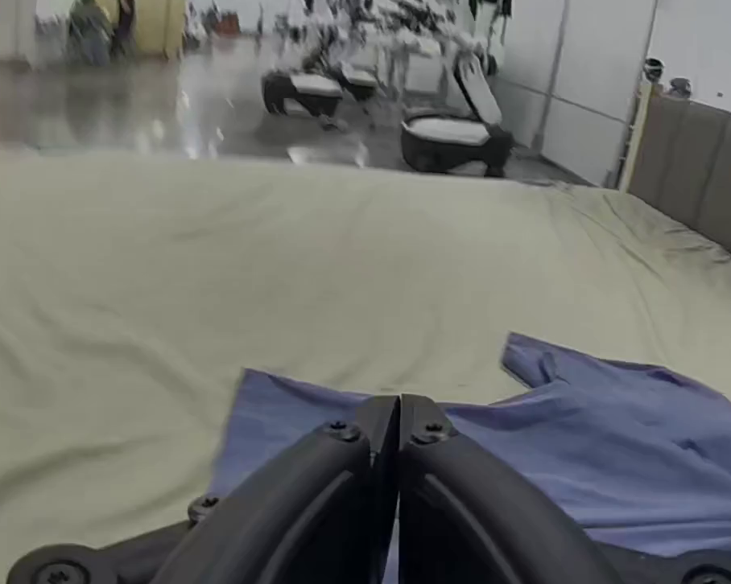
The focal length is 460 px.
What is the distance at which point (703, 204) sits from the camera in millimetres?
1007

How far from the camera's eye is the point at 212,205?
2.617 feet

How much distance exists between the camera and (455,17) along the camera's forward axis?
250.0 centimetres

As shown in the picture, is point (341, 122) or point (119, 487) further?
point (341, 122)

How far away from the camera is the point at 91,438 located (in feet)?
1.114

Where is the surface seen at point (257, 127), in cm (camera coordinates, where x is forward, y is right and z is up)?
(345.8, -89.3, 130.2)

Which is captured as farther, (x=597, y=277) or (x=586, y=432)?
(x=597, y=277)

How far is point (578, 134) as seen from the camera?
303.9 cm

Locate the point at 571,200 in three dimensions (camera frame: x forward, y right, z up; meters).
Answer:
(1.152, 0.568, 0.237)

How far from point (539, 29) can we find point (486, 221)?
3433 millimetres

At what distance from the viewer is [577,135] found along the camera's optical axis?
9.973ft

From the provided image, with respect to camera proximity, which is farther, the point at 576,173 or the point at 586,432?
the point at 576,173

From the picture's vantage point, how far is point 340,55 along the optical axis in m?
4.824

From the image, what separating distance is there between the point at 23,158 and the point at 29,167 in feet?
0.272

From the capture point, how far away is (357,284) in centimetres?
63.6

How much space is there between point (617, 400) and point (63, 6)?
812.3 centimetres

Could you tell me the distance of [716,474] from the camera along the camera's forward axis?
13.87 inches

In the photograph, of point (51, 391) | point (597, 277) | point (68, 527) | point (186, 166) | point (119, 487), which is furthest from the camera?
point (186, 166)

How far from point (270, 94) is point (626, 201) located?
10.879 ft

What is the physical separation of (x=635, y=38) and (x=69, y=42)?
7.019 m

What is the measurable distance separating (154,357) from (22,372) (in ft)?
0.467

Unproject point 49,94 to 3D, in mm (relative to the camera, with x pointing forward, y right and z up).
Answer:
(3983, -3584, 1996)

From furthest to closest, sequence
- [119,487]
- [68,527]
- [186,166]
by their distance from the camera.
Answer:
[186,166]
[119,487]
[68,527]
